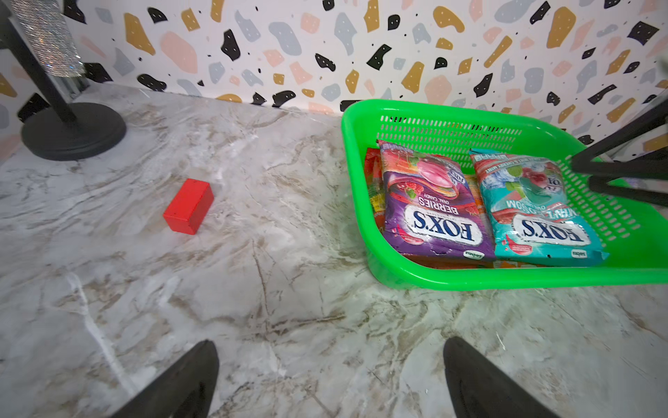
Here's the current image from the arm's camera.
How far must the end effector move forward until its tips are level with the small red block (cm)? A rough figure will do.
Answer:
Looks like 18 cm.
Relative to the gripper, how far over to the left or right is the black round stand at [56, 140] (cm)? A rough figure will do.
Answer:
36 cm to the left to line up with the black round stand at [56, 140].
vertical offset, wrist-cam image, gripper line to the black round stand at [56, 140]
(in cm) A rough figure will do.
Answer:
4 cm up relative to the gripper axis.
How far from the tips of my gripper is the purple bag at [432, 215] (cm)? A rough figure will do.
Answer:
About 20 cm from the purple bag at [432, 215].
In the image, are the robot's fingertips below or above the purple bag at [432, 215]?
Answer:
The robot's fingertips appear below the purple bag at [432, 215] in the image.
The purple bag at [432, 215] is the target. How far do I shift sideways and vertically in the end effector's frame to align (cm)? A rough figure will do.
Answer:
To line the gripper up with the purple bag at [432, 215] in its own frame, it should move 11 cm to the right and 2 cm down.
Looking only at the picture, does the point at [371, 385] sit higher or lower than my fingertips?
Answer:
The point at [371, 385] is lower in the picture.
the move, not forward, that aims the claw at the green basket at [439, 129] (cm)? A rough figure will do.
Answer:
17 cm to the right and 4 cm up, roughly.
